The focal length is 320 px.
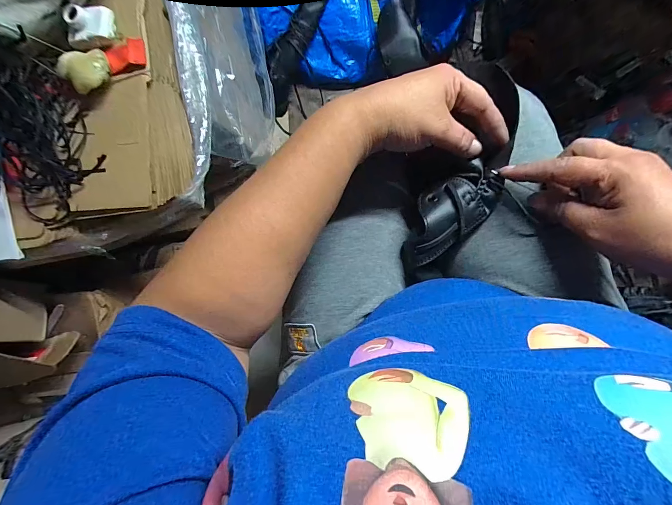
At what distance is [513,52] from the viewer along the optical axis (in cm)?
66.5

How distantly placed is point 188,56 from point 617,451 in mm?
433

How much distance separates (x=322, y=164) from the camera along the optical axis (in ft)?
0.726

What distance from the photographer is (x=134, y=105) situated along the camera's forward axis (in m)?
0.310

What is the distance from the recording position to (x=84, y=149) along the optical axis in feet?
1.020

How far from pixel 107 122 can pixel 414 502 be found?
1.251 feet

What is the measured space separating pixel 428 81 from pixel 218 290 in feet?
0.693

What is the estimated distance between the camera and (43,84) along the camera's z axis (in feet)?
1.010

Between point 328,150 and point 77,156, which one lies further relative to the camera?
point 77,156

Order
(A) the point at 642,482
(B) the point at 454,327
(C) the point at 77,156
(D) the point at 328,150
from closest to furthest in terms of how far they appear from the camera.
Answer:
(A) the point at 642,482 < (B) the point at 454,327 < (D) the point at 328,150 < (C) the point at 77,156

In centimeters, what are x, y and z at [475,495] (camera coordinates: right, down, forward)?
(4.6, 8.1, 10.8)

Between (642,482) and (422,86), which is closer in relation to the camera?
(642,482)

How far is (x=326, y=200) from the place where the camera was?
230mm

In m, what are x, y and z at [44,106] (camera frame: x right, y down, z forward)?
(-0.278, -0.139, 0.309)

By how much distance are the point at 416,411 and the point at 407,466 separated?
0.023 meters

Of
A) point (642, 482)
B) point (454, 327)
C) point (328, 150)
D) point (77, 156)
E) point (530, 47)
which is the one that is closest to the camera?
point (642, 482)

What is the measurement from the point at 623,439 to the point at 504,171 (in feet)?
0.719

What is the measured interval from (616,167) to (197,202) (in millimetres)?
363

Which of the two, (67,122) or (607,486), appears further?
(67,122)

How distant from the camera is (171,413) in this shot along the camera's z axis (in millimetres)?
157

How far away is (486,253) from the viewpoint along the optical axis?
0.998ft

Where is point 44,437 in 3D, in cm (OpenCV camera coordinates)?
(-13.9, 8.8, 15.4)

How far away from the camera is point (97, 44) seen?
300mm
